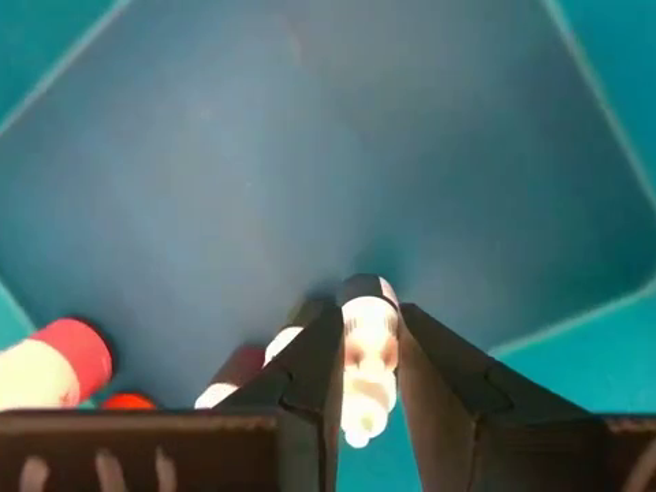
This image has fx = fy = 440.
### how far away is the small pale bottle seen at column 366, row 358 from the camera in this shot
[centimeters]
~10 centimeters.

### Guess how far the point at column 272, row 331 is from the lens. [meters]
~0.17 meters.

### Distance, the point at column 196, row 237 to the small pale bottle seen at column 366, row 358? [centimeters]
~9 centimeters.

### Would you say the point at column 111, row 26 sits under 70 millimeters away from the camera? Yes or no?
No.

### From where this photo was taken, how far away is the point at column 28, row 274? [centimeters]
~19 centimeters.

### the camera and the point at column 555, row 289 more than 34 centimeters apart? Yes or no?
No.

